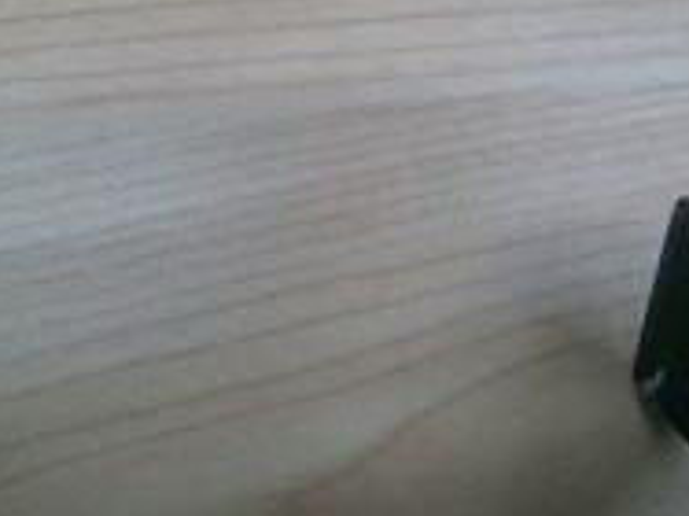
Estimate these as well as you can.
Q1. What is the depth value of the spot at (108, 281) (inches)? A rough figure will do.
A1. 4 inches

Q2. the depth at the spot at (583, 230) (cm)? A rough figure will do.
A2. 12 centimeters

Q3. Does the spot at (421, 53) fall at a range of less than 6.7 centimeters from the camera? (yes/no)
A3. no

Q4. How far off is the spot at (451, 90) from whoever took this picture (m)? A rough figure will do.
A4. 0.12 meters

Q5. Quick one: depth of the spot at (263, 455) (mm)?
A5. 97 millimeters

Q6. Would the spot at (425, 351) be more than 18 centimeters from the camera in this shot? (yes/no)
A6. no

